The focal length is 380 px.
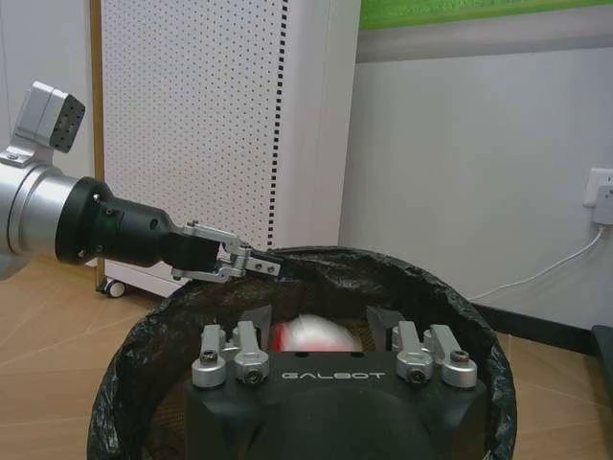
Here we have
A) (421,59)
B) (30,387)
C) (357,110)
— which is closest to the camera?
(30,387)

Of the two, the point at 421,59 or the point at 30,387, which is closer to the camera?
the point at 30,387

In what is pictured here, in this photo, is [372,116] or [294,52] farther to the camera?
[372,116]

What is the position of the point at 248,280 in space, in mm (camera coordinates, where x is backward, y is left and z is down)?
(-328, 46, 41)

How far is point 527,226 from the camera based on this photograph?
0.914 meters

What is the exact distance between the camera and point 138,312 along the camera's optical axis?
930mm

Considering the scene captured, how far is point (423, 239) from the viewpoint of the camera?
1044 millimetres

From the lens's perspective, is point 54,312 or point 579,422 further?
point 54,312

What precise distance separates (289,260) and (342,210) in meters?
0.849

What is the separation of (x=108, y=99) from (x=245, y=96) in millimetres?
423

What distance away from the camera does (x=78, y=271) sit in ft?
3.845

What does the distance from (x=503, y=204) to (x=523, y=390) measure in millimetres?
439

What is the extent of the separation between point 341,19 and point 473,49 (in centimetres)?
37.4

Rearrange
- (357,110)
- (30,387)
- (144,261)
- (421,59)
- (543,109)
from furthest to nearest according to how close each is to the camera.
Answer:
(357,110) → (421,59) → (543,109) → (30,387) → (144,261)

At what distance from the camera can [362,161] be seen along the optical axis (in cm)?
110.2

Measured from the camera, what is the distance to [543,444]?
23.07 inches

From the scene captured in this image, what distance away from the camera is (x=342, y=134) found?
0.877 meters

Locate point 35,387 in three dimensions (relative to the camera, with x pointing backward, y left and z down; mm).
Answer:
(-625, 446, 259)

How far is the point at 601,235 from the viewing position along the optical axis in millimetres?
841

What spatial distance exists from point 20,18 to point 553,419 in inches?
60.69

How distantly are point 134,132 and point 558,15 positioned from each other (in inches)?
39.19

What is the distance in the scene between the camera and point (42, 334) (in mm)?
790

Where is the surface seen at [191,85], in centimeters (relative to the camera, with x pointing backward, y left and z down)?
(-76.2, 22.5, -30.1)
